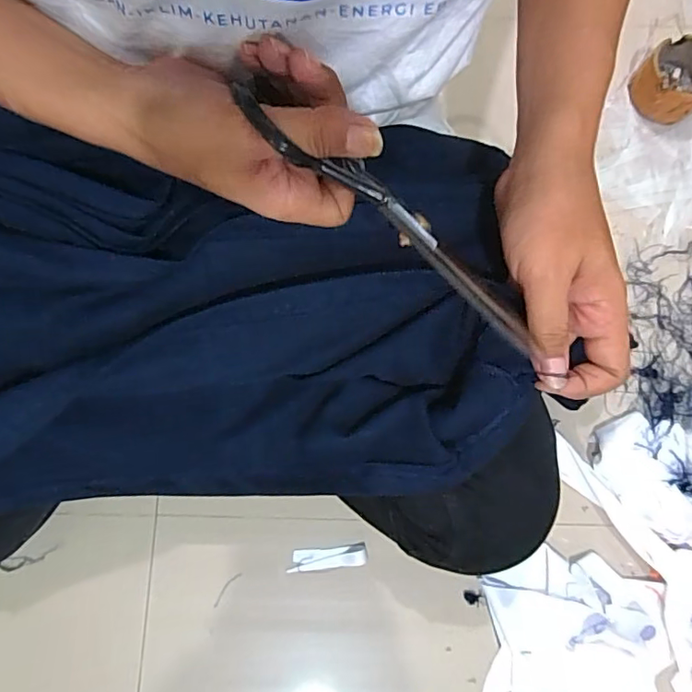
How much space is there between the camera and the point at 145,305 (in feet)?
1.080

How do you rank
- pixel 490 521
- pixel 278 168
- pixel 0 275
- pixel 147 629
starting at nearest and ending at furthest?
pixel 278 168, pixel 0 275, pixel 490 521, pixel 147 629

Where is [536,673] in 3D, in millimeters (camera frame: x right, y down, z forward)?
(177, 304, 501)

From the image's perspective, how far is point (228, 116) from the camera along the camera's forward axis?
24.2 cm

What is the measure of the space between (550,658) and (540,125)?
18.48 inches

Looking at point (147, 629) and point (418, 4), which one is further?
point (147, 629)

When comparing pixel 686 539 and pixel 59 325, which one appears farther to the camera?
pixel 686 539

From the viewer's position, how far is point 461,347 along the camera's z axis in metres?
0.361

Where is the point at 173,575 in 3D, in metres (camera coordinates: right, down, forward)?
(-0.164, 0.218, 0.508)

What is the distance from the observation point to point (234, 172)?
0.263 meters

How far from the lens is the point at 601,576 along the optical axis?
20.55 inches

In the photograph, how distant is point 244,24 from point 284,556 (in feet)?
1.459

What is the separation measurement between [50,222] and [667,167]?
0.649m

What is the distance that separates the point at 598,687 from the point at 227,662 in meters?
0.343

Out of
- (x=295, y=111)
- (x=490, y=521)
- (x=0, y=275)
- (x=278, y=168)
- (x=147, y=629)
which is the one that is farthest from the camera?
(x=147, y=629)

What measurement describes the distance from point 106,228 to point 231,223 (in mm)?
77

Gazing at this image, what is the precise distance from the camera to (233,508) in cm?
52.5

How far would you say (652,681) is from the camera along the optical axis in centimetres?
50.2

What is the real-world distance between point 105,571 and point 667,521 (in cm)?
53.7

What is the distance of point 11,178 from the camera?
0.328 meters

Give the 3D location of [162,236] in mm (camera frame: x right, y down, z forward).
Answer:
(-115, -69, 330)

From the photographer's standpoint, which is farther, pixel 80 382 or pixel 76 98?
pixel 80 382

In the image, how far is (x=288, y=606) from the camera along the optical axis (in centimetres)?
51.7
